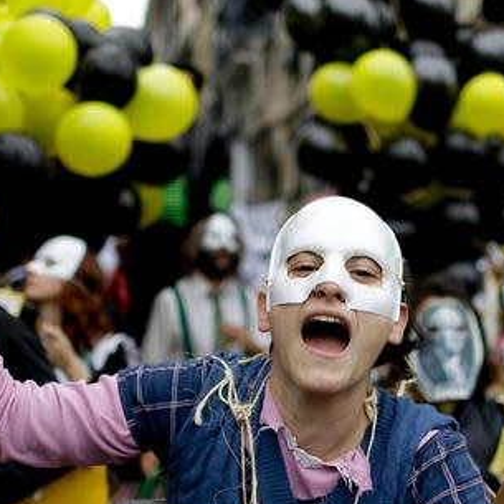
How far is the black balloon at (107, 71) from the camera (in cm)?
421.9
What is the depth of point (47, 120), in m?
4.301
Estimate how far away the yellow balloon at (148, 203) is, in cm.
531.2
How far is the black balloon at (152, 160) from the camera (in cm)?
487.7
